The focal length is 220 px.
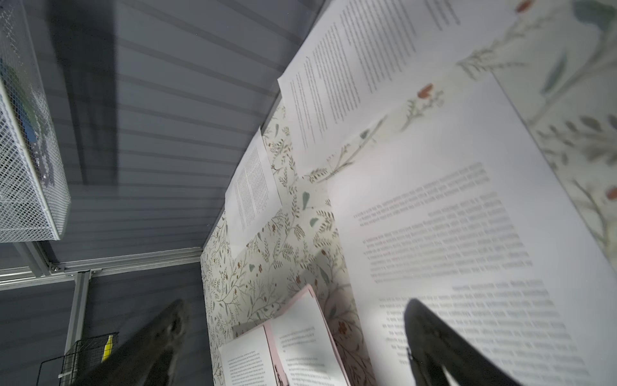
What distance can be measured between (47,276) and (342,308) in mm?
941

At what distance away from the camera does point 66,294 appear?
0.691 metres

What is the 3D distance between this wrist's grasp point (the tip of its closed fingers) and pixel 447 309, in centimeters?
18.3

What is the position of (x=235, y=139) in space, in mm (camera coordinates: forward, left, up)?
(554, 160, 117)

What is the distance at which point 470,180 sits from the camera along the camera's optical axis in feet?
0.619

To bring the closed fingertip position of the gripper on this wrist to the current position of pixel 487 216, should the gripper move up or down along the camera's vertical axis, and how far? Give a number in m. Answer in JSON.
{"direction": "up", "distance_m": 0.028}

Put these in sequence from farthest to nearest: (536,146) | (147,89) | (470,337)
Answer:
(147,89) > (470,337) > (536,146)

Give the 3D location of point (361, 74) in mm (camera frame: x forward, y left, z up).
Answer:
(286, -84, 142)

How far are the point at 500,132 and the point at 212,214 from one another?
0.792 m

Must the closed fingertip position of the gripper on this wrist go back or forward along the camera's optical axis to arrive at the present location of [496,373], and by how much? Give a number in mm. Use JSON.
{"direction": "back", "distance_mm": 35}

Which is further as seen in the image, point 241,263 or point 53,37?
point 241,263

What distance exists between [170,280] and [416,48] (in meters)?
1.030

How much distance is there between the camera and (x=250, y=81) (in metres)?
0.445

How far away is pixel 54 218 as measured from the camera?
1.254 feet

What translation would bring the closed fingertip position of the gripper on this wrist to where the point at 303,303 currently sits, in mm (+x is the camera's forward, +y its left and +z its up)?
(193, -9, -92)

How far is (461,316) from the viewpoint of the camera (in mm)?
191

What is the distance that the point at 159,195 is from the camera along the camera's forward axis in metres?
0.616

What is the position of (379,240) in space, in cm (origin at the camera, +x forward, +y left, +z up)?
(25.8, -9.7, -5.8)

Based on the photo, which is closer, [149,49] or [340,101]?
[340,101]

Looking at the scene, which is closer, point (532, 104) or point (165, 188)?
point (532, 104)

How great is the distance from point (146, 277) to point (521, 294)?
1042 millimetres

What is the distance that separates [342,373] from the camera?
22.3 cm

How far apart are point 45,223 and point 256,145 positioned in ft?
1.311

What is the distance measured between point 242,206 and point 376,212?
1.317 ft

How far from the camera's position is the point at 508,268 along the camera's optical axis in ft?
0.552

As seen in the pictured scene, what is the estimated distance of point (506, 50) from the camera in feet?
0.566

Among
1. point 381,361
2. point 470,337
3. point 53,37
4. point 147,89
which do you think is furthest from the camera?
point 147,89
